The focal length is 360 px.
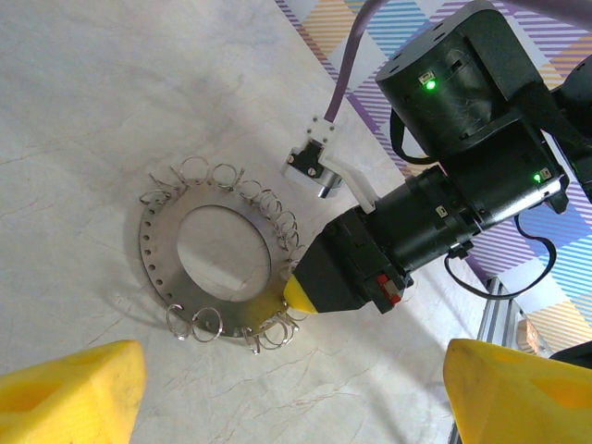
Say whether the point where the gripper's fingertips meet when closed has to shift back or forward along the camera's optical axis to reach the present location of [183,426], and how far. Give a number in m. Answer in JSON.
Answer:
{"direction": "forward", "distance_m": 0.118}

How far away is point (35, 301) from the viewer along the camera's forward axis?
19.6cm

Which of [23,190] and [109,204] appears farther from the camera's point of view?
[109,204]

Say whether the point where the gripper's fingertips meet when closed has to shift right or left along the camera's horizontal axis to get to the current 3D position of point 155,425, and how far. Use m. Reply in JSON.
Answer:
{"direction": "left", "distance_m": 0.077}

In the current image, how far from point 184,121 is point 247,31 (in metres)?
0.258

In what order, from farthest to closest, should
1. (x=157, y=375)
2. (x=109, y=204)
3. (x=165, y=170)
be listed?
1. (x=165, y=170)
2. (x=109, y=204)
3. (x=157, y=375)

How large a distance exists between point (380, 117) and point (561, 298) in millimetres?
453

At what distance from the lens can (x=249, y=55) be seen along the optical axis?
0.490 metres

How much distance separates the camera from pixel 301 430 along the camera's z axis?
258 mm

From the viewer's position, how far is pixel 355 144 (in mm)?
564

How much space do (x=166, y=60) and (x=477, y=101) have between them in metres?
0.308

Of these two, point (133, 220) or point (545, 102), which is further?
point (133, 220)

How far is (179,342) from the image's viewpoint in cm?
23.5

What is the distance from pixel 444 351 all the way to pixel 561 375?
1.316 feet

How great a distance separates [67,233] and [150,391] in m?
0.109

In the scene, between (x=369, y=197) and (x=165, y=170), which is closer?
(x=369, y=197)

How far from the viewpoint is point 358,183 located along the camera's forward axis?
0.254 metres

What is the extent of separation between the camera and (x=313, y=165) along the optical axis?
262 millimetres

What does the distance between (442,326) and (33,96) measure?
47.8 cm

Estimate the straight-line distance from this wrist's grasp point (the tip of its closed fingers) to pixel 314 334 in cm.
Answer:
22.9

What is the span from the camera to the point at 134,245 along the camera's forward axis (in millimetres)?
249

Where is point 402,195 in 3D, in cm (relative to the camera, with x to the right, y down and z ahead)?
(7.5, -1.8, 24.3)

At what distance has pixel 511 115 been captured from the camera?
0.622 feet

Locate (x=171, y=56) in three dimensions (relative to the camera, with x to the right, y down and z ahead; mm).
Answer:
(-126, -176, 381)

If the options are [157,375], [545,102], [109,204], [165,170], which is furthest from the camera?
[165,170]

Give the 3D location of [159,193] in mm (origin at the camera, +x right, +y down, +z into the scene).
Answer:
(-103, -23, 284)

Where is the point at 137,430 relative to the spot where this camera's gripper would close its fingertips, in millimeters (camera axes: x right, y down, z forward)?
(-84, 78, 103)
